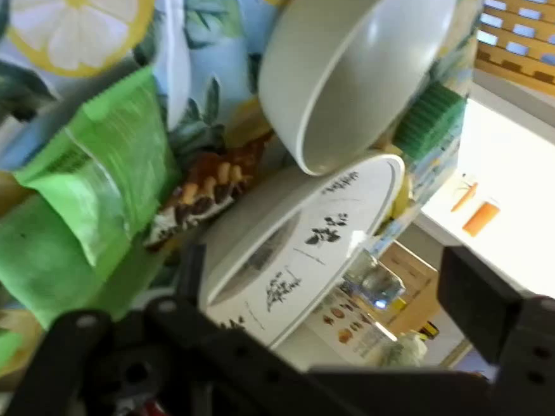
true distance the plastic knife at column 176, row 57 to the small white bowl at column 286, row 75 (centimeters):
6.4
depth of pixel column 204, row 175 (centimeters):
30.8
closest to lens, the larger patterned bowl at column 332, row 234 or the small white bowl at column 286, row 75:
small white bowl
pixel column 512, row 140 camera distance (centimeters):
320.8
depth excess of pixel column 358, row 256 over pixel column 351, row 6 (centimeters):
36.9
